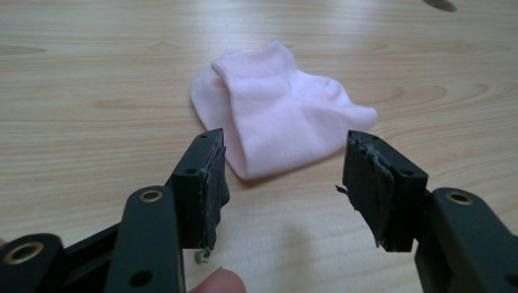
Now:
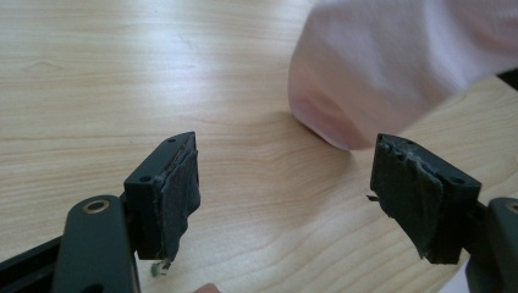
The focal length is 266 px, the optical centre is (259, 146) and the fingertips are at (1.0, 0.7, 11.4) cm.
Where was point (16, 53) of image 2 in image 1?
[143, 34]
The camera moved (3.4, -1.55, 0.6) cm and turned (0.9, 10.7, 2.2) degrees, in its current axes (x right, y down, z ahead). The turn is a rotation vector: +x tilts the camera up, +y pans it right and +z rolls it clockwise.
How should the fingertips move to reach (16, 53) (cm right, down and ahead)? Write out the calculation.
In image 1: (143, 34)
Lens distortion: small
With the camera's turn undone = (143, 34) rotated by (-0.9, -10.7, -2.2) degrees = (74, 33)
Disparity in x = 74 - 16 = 58 px
Pixels from centre = 74 - 259 = -185 px
Depth = (focal length * move right - pixels from centre * move ahead) / disparity = (266 * 3.4 - (-185) * 0.6) / 58 = (904.4 - (-111)) / 58 = 1015.4 / 58 = 17.5 cm
Right of the camera ≈ -16.1 cm
Down from the camera ≈ -6.3 cm
From the fingertips = (right, down, depth) - fingertips = (-16.1, -6.3, 17.5) - (1.0, 0.7, 11.4) = (-17.1, -7.0, 6.1) cm
Is that point where the fingertips would close? no
